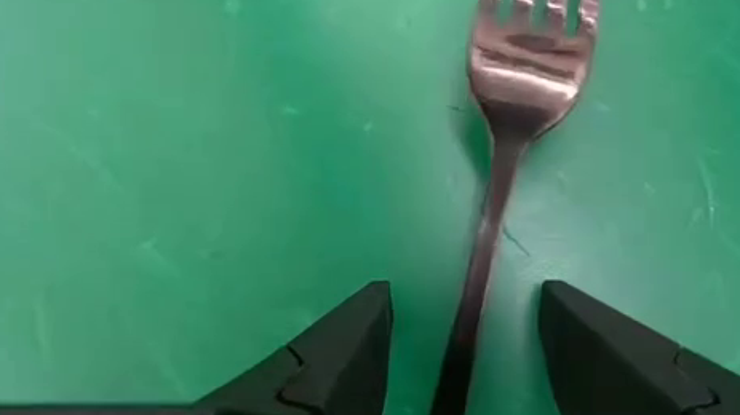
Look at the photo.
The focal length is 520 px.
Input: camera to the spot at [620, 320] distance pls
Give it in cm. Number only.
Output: 8.1
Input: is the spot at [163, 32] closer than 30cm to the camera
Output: yes
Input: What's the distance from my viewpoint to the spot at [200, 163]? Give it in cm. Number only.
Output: 12.0
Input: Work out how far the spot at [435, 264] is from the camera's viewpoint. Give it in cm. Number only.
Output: 10.7
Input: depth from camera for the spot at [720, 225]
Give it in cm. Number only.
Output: 9.9
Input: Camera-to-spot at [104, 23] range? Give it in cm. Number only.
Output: 13.2
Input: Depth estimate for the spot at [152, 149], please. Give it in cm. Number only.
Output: 12.3
